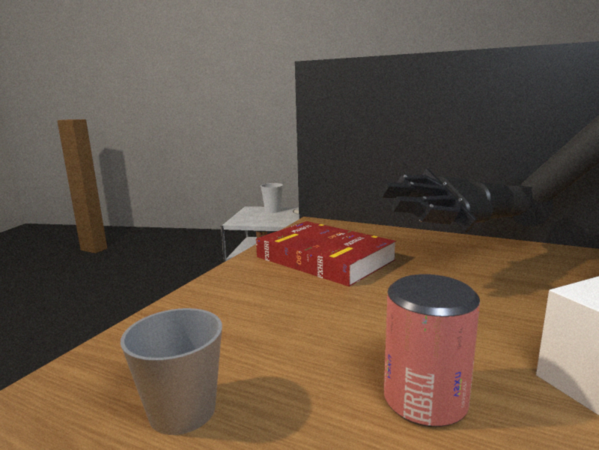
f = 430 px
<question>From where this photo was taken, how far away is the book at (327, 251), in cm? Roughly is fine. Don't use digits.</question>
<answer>Sixty-seven centimetres.</answer>
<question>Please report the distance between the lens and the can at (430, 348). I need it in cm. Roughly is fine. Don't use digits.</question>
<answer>Thirty-four centimetres.</answer>
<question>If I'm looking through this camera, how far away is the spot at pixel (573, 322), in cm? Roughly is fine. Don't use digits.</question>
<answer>Thirty-eight centimetres.</answer>
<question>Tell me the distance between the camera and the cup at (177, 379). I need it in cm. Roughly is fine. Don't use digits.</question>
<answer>Thirty-four centimetres.</answer>
